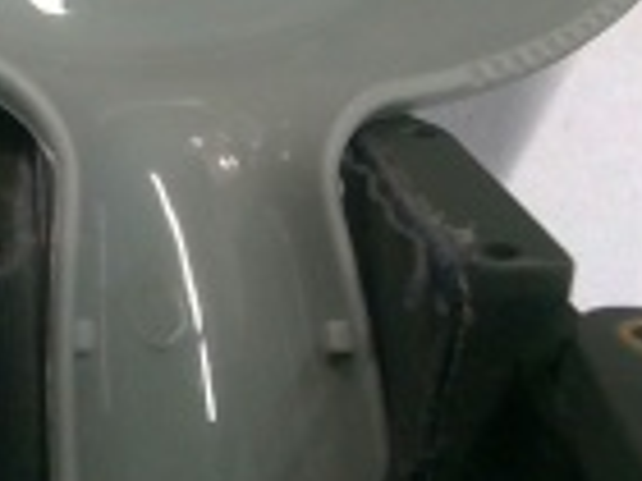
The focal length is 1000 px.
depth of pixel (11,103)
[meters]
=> 0.10 meters
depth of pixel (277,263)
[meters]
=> 0.10 meters
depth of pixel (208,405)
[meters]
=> 0.09 meters
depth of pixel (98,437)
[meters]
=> 0.09 meters
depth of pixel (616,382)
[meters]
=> 0.08 meters
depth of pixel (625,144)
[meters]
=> 0.17 meters
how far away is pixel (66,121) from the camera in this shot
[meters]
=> 0.10 meters
